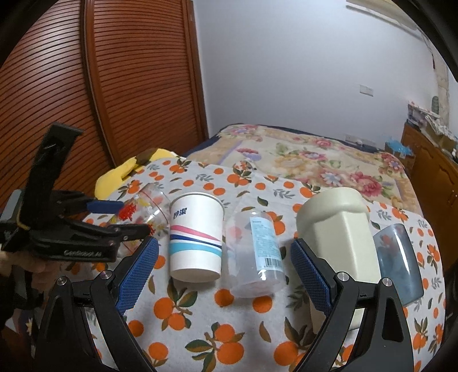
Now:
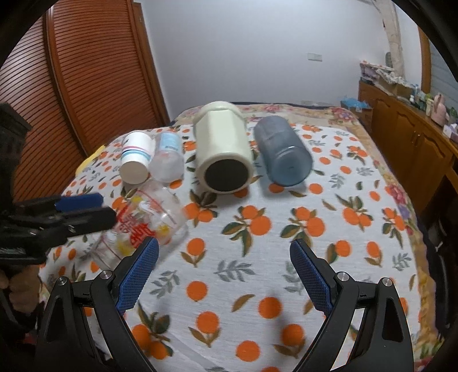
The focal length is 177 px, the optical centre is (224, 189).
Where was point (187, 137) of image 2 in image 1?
[266, 201]
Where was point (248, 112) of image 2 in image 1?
[299, 143]
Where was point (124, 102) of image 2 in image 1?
[165, 106]
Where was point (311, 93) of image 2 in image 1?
[357, 128]
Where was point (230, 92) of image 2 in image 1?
[275, 114]
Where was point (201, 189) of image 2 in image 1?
[301, 319]
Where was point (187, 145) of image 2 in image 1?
hidden
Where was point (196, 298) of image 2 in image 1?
out of view
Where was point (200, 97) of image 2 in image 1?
[244, 112]
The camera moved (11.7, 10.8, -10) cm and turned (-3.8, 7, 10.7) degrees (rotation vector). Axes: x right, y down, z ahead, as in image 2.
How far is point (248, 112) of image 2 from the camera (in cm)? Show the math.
Same point in image 1: (299, 143)
Lens distortion: too large to triangulate
Depth by eye ≈ 118.1 cm
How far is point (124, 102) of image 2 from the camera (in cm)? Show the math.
Same point in image 1: (165, 106)
Lens distortion: too large to triangulate
Depth by eye ≈ 90.4 cm
